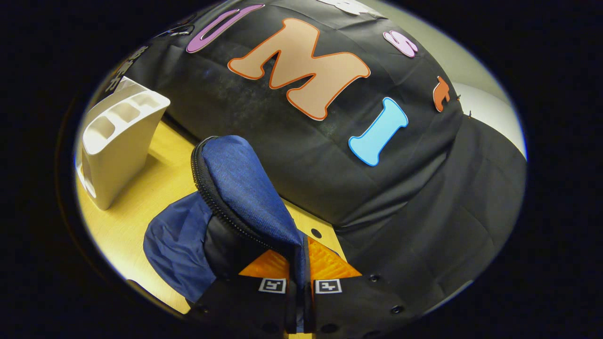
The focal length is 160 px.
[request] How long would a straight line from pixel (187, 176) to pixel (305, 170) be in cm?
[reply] approx. 37.7 cm
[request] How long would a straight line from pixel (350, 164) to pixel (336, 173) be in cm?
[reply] approx. 6.4 cm
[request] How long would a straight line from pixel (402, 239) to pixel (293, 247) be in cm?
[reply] approx. 80.3 cm
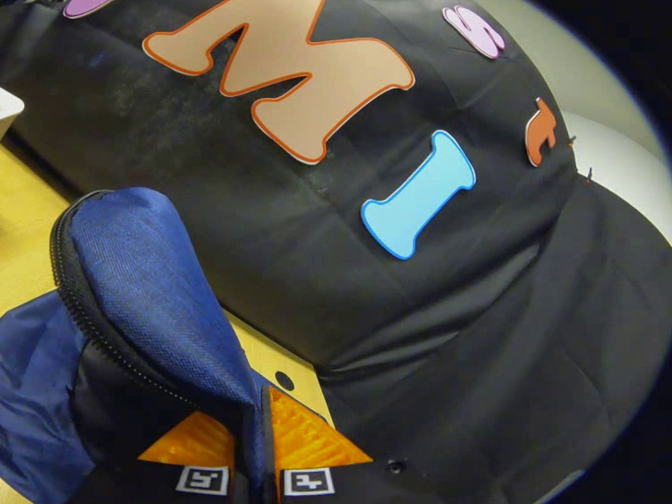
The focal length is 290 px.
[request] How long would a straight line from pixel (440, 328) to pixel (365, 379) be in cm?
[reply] approx. 25.9 cm
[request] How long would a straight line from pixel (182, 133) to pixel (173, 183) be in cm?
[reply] approx. 9.4 cm
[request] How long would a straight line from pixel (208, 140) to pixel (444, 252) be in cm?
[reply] approx. 54.2 cm
